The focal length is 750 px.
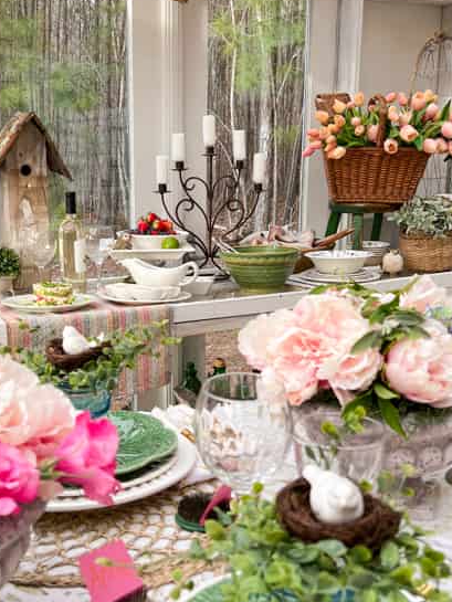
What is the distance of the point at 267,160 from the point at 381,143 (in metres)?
0.46

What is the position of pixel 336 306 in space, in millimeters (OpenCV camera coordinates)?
(117, 6, 794)

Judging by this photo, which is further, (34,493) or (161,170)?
(161,170)

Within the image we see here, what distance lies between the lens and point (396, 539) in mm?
483

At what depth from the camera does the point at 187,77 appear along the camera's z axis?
2308 millimetres

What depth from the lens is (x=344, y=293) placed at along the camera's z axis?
34.1 inches

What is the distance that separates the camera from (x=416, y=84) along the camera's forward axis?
283cm

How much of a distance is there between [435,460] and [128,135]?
1.68 m

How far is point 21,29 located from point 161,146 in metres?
0.52

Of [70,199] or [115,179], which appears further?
[115,179]

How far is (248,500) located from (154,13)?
198 cm

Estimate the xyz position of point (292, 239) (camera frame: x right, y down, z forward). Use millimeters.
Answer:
(196, -184, 2229)

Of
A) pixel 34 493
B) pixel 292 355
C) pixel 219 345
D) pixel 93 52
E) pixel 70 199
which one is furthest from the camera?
pixel 219 345

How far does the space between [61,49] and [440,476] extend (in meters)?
1.74

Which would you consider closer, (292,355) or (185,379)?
(292,355)

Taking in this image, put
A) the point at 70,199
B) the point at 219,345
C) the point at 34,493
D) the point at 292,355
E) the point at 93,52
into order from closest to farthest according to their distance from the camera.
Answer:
the point at 34,493, the point at 292,355, the point at 70,199, the point at 93,52, the point at 219,345

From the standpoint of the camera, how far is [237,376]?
0.77m

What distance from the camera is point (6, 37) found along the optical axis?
2049 millimetres

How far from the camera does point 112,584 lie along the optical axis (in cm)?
62

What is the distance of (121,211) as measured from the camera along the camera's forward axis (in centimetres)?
230

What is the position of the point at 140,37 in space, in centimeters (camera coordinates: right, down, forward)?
(-25, -78, 221)

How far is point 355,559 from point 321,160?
2279mm

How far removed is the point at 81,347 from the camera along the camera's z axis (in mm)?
845
